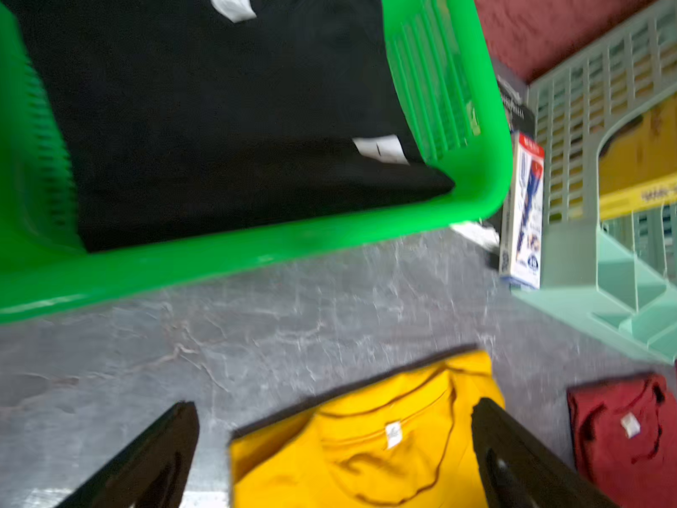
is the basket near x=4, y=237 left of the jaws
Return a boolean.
True
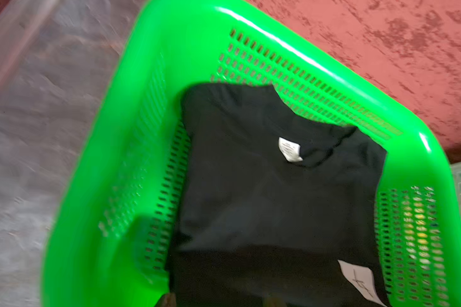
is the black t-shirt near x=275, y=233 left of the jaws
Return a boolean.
False
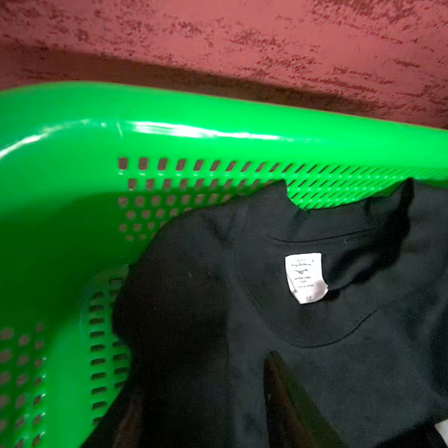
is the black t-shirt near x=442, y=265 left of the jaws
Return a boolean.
False
